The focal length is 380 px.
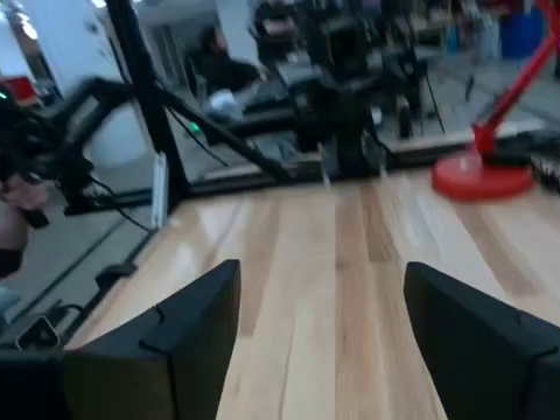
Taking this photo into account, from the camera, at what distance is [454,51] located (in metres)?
4.784

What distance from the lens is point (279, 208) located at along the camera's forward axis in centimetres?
67.9

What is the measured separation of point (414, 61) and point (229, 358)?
53.8 centimetres

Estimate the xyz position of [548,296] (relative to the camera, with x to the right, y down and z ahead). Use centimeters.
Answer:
(26.7, 8.6, 36.7)

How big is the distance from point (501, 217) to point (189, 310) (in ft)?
1.776

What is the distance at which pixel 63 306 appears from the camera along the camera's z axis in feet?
1.567

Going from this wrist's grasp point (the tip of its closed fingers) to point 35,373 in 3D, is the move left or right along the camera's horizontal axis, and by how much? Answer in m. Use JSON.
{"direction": "left", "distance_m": 0.036}

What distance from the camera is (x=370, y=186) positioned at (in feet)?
2.266

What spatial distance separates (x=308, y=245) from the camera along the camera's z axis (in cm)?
54.7

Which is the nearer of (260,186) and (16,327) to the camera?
(16,327)

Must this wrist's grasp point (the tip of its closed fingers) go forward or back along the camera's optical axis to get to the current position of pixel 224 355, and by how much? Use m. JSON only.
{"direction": "back", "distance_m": 0.019}

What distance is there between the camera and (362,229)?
0.558 meters

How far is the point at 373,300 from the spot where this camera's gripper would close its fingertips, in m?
0.329

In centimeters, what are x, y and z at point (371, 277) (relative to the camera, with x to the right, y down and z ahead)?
(11.0, 8.0, 45.2)

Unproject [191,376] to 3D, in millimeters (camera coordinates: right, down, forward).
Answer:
(-16, 30, 69)

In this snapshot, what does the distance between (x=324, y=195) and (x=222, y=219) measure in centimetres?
19.1

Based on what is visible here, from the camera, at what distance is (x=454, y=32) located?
4.700 metres

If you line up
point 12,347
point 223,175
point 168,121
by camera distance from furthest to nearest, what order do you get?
1. point 223,175
2. point 168,121
3. point 12,347

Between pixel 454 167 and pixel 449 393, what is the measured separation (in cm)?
61.3

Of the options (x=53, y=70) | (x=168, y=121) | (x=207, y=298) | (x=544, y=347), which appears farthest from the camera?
(x=53, y=70)

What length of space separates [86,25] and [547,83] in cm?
481.8

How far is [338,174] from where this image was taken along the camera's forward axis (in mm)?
734

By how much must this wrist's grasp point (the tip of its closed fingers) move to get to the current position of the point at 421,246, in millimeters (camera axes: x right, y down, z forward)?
(171, 29, 380)

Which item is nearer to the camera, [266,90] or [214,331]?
[214,331]

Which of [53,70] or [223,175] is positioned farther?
[53,70]

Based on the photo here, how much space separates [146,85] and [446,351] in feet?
2.391

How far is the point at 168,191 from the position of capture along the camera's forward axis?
782 mm
